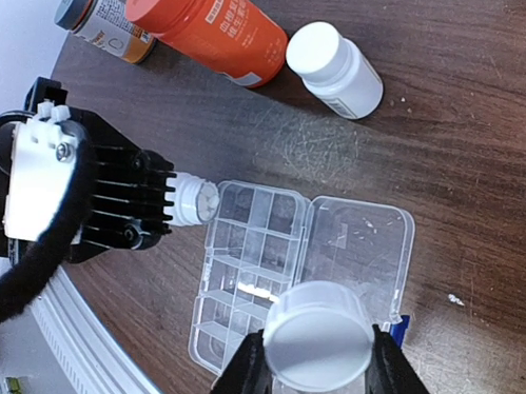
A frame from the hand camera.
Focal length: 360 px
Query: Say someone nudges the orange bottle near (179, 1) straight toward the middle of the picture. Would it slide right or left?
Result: Right.
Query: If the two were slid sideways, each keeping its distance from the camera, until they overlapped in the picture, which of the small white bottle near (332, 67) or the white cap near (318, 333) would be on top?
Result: The white cap.
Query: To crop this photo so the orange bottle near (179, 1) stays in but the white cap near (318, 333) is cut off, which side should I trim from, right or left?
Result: Right.
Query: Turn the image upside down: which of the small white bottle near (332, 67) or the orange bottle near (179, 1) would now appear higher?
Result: The small white bottle.
